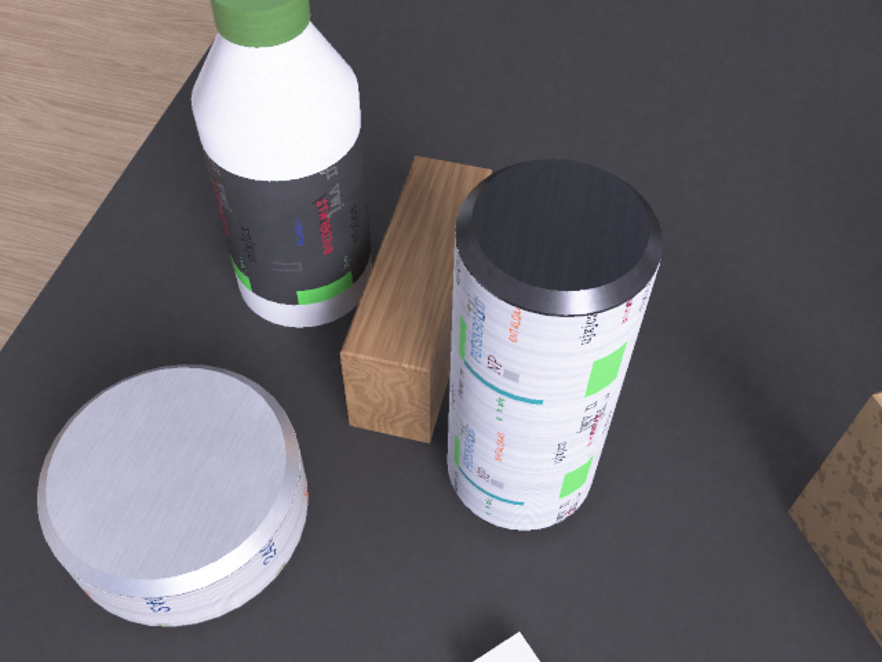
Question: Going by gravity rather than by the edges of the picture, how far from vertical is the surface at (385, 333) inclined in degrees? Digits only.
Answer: 90

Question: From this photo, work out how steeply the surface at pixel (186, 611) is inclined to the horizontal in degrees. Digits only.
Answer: 90

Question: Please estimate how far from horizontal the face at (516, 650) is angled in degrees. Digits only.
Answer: 0

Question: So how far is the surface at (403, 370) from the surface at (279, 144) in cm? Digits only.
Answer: 8.4

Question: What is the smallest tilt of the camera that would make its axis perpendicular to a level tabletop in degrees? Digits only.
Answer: 36

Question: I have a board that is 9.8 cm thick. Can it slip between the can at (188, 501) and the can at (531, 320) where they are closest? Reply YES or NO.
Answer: NO

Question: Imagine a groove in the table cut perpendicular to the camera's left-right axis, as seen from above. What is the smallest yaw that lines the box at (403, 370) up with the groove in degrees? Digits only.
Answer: 13

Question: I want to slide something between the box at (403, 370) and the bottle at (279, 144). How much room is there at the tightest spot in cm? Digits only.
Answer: 1.2

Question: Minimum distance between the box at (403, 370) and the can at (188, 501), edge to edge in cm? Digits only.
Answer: 2.3

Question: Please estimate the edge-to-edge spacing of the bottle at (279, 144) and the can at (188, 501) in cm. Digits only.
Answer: 4.3

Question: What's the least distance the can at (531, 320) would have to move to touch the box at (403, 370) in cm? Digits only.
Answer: 0.8

